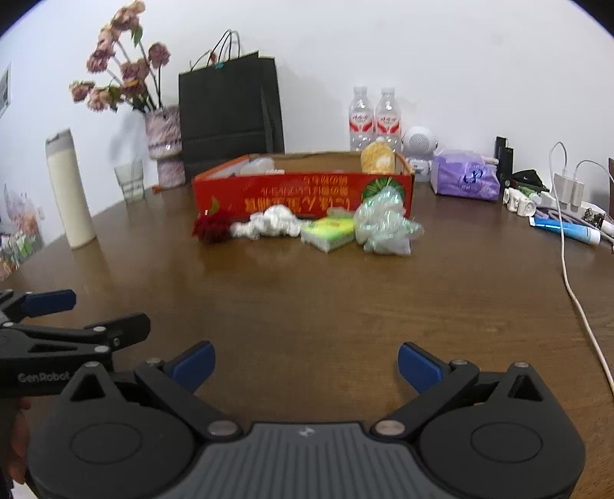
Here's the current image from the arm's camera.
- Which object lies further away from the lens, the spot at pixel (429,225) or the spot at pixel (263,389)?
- The spot at pixel (429,225).
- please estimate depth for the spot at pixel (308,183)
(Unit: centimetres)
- 37.2 centimeters.
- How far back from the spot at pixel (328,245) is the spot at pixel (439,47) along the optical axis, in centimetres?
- 16.3 centimeters.
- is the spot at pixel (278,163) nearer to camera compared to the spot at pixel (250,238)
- Nope.
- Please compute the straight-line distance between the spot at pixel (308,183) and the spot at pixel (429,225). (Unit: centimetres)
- 17.9 centimeters.
